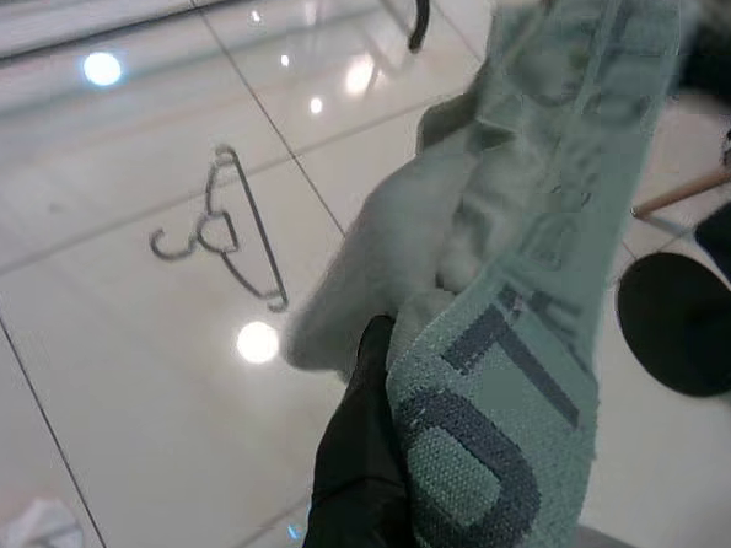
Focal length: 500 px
The surface at (12, 487) vs the surface at (633, 71): is the first one nearer the camera? (Y/N) N
Say the depth of the surface at (306, 93). around 0.992 metres
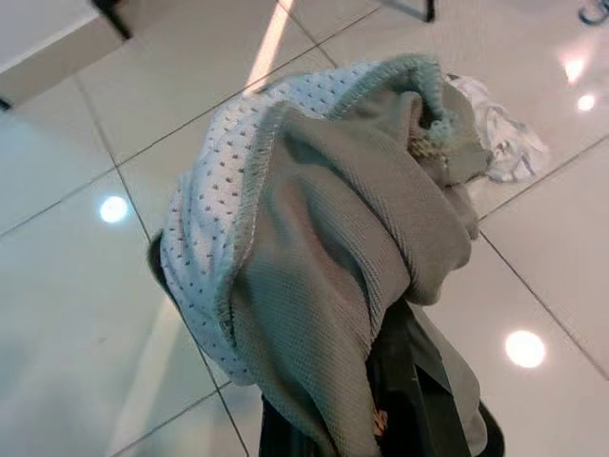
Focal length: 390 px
The balled-up cloth at (324, 220) vs the surface at (58, 25): is the first one nearer the camera? (Y/N) Y
Say the depth of the surface at (559, 308). around 0.645 metres
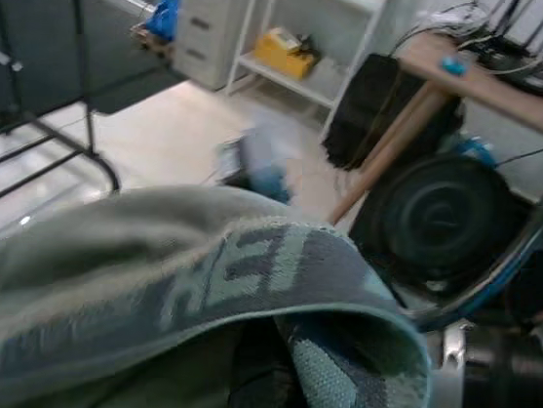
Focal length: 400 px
The surface at (408, 250) vs the surface at (395, 388): is the first one nearer the camera? (Y/N) N
Say the depth of the surface at (417, 403). around 0.068 metres
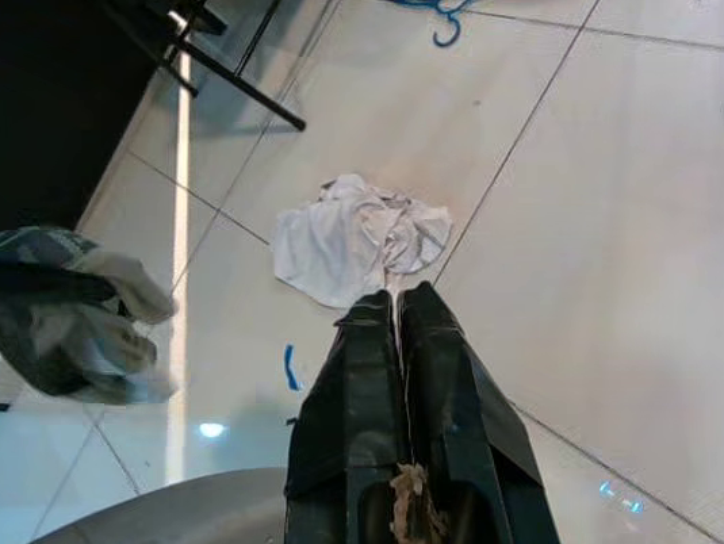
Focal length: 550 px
The white cloth at (364, 237) vs the surface at (192, 401): is the first one nearer the camera? (Y/N) Y
Say the depth of the surface at (244, 261). around 1.114 metres
